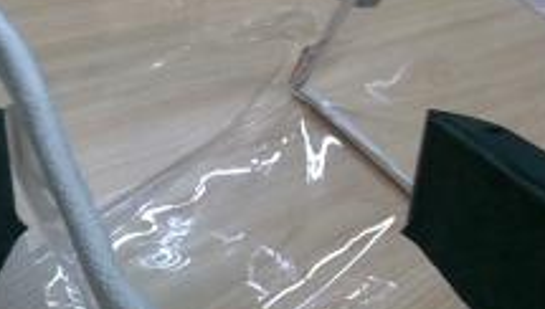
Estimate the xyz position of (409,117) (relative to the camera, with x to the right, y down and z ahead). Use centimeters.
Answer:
(8.9, -2.4, 38.7)

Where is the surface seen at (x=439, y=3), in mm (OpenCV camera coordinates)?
(132, -122, 473)

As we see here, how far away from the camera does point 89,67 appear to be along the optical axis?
12.85 inches

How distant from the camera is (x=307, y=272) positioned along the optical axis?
0.968 ft

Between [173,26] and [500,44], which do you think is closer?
[173,26]

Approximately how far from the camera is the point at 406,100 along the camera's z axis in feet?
1.297

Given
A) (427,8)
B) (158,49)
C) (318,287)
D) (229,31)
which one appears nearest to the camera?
(318,287)

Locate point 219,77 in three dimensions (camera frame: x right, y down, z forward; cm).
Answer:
(-3.5, -5.0, 35.6)

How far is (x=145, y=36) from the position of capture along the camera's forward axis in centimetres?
35.6

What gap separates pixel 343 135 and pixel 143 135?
5.04 inches

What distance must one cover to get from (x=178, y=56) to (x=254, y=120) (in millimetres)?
66

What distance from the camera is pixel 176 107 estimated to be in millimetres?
330

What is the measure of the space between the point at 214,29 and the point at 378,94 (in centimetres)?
12.1

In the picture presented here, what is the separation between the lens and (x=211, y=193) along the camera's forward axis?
0.996 feet

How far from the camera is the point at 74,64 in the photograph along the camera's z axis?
0.324m

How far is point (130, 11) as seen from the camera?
364 mm

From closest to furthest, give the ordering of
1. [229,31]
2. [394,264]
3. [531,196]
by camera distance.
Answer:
[531,196] → [394,264] → [229,31]

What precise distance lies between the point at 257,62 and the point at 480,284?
0.980 feet

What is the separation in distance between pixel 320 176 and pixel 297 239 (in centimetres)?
4.8

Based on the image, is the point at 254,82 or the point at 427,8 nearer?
the point at 254,82

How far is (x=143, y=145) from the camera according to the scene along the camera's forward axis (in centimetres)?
30.7

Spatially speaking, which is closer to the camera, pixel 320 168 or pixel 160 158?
pixel 160 158

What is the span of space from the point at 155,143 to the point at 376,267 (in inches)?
5.50
